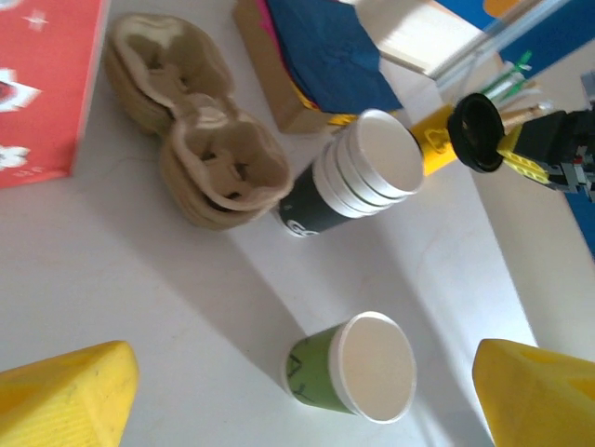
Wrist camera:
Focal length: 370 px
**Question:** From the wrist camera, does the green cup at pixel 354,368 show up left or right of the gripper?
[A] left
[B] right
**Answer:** [B] right

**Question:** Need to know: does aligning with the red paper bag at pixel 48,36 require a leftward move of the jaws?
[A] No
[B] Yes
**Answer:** [B] Yes

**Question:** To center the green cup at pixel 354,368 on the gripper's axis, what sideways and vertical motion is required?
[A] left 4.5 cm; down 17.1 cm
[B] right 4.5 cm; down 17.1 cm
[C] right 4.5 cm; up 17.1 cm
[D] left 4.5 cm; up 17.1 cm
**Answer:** [B] right 4.5 cm; down 17.1 cm

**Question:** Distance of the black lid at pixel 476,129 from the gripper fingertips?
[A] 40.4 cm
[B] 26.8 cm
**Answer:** [A] 40.4 cm

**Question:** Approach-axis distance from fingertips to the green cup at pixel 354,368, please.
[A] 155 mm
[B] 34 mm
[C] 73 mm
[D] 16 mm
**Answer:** [A] 155 mm

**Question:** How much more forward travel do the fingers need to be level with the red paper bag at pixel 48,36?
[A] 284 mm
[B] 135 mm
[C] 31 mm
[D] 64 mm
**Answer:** [B] 135 mm

